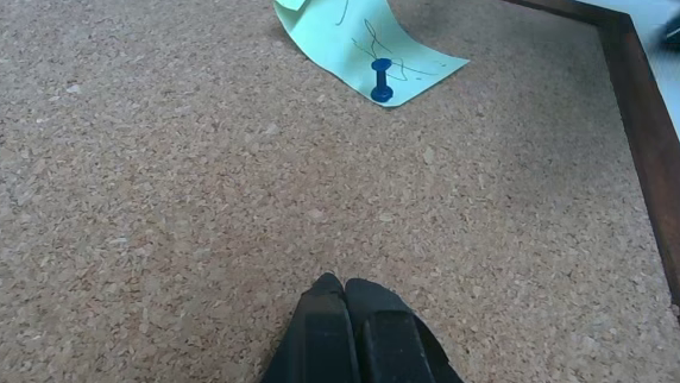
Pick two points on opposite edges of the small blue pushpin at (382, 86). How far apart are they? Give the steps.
Actual span ≈ 1.4 cm
Endpoints: (382, 58), (382, 102)
Span in pixels = 102 - 58 = 44 px
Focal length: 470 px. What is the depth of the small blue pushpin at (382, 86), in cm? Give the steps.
Depth = focal length × actual span / span in pixels = 470 × 1.4 / 44 = 15.0 cm
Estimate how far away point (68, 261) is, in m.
0.10
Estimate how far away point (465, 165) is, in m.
0.14
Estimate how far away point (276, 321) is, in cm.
10.1
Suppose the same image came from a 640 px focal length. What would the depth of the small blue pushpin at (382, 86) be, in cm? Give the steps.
Depth = focal length × actual span / span in pixels = 640 × 1.4 / 44 = 20.4 cm
